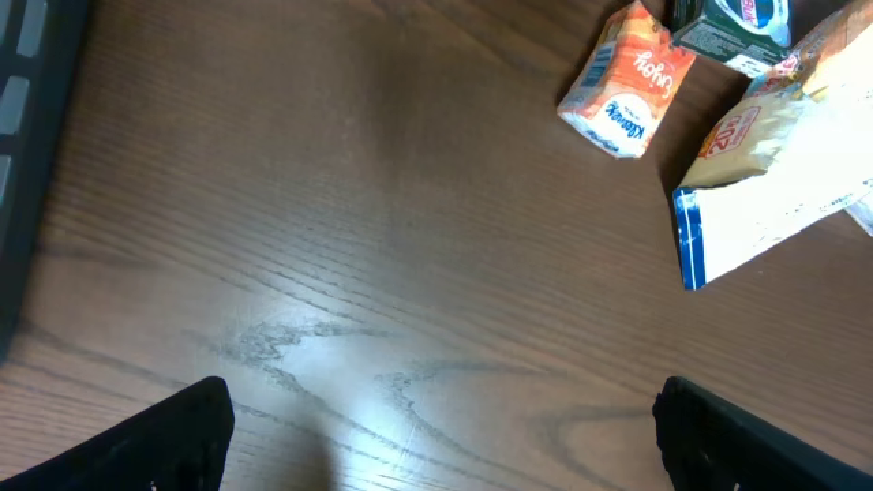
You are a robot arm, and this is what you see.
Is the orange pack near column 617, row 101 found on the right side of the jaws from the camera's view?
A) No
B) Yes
B

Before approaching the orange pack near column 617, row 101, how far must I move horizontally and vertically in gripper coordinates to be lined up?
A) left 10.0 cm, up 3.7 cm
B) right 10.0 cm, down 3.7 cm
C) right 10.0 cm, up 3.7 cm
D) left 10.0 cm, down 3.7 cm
C

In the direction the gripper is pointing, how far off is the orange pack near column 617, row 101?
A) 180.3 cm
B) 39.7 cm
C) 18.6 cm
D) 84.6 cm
C

